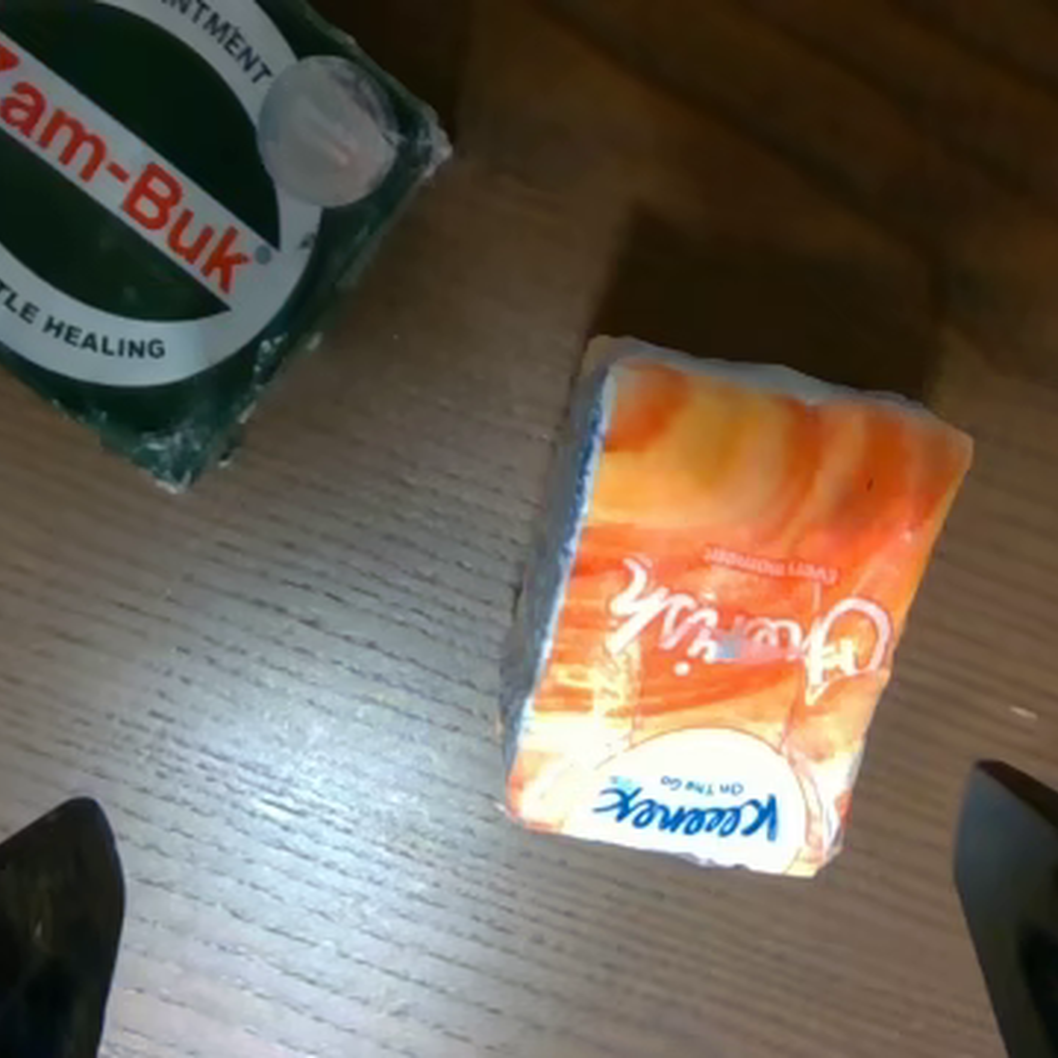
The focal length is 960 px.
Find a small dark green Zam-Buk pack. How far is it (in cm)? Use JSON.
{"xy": [116, 171], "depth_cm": 12.2}
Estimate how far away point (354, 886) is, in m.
0.178
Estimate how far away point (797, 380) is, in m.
0.132
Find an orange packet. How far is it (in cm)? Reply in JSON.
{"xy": [753, 486], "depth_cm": 12.7}
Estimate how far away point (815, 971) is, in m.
0.182
